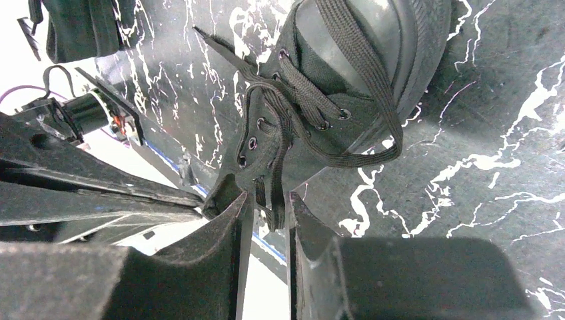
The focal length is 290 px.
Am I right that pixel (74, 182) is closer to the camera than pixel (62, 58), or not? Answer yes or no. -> Yes.
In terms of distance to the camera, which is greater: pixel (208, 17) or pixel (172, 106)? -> Pixel (172, 106).
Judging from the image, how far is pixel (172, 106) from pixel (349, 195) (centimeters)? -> 25.3 cm.
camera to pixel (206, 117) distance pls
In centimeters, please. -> 32.8 cm.
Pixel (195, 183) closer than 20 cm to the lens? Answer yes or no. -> No.
